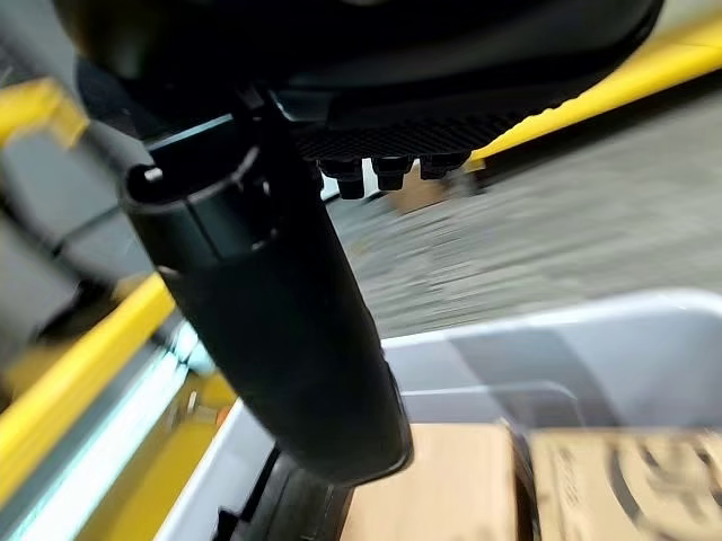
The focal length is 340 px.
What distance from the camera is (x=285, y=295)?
0.206 feet

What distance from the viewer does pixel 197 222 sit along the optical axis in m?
0.054

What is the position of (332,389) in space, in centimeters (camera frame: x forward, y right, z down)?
(7.6, -0.6, 2.4)

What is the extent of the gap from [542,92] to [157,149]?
5.9cm

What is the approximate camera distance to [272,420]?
81mm

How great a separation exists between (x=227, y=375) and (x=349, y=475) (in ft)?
0.154

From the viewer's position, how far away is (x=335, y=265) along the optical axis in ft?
0.226

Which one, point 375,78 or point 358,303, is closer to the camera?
point 375,78

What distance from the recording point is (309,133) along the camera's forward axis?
2.47 inches

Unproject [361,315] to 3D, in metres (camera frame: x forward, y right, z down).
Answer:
(0.076, 0.000, 0.008)

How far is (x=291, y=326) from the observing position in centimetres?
6.6

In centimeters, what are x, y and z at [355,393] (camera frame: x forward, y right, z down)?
(7.8, -0.1, 2.6)

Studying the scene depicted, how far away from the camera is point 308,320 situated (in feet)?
0.219

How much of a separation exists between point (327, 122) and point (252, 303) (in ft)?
0.114

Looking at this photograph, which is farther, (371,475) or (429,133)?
(371,475)

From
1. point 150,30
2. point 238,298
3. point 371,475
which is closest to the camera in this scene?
point 150,30

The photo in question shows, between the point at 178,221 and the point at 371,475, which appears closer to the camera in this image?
the point at 178,221

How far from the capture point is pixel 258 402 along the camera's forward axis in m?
0.077

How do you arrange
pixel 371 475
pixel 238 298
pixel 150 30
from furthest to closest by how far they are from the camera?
pixel 371 475, pixel 238 298, pixel 150 30

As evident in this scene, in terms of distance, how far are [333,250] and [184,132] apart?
0.104ft

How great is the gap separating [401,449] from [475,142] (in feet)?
0.254

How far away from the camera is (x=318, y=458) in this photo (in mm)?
89
